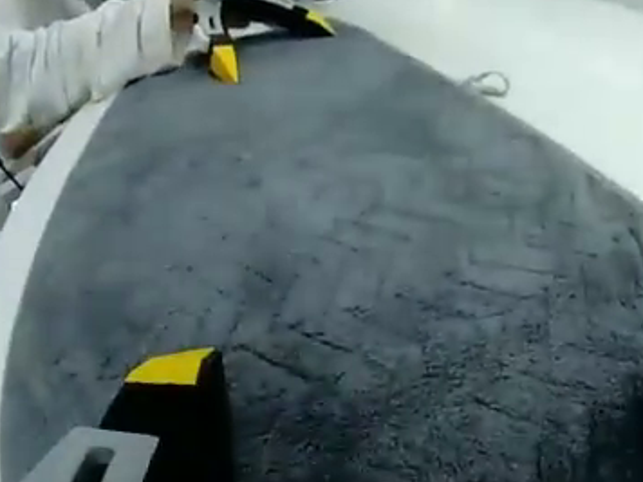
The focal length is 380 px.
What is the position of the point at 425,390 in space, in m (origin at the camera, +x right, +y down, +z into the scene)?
(0.030, 0.048, 0.111)

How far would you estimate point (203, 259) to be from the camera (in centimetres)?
17.5

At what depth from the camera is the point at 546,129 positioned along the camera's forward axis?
21.1 centimetres

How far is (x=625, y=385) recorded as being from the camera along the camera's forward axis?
3.47 inches

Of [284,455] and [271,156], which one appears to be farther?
[271,156]

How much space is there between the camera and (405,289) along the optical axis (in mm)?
142

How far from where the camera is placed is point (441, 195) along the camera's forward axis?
0.581 ft

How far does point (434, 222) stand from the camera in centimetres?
16.4

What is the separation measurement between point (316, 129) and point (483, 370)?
19.1cm

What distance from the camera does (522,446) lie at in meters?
0.088

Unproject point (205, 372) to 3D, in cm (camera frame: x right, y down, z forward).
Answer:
(-3.7, 3.9, 10.7)

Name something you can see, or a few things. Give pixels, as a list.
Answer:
- white sleeve (33, 64)

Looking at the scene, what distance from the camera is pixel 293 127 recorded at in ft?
0.843

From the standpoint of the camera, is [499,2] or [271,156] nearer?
[271,156]

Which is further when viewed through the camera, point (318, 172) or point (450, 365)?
point (318, 172)

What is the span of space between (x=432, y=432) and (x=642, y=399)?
69 mm

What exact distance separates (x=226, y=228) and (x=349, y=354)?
94mm

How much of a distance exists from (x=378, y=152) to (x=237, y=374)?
14.6 centimetres
